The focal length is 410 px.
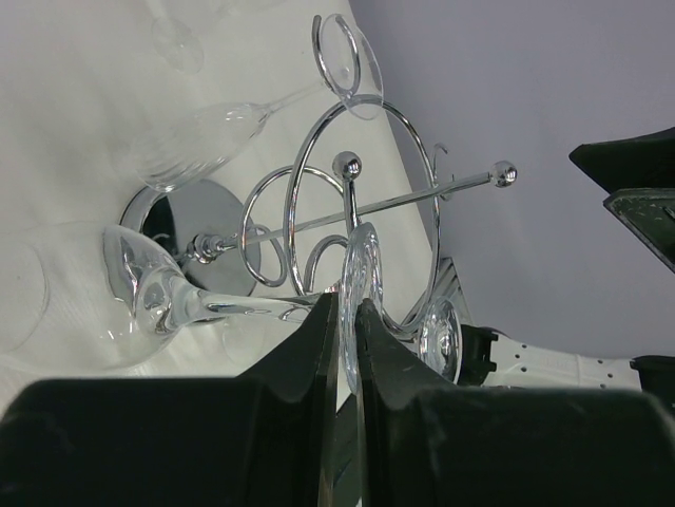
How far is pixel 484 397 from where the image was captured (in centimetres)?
3.3

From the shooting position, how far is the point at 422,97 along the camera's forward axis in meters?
0.800

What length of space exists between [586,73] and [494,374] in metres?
0.498

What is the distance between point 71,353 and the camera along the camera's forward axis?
1.006ft

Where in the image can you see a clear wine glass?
(128, 296)

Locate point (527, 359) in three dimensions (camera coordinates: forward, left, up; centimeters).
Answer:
(56.9, -25.7, -14.6)

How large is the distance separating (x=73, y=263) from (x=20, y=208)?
0.169ft

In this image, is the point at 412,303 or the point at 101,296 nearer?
the point at 101,296

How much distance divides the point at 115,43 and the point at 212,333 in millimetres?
283

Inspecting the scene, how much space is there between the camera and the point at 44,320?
0.972 ft

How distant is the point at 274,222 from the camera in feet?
1.648

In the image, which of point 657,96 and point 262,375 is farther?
point 657,96

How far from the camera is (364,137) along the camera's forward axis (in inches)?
27.54

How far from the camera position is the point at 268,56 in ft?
1.750

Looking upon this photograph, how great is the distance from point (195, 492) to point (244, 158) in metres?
0.475

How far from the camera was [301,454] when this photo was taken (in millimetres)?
64

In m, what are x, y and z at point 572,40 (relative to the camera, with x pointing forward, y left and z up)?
(0.645, -0.363, 0.338)

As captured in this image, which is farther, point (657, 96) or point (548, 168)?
point (548, 168)
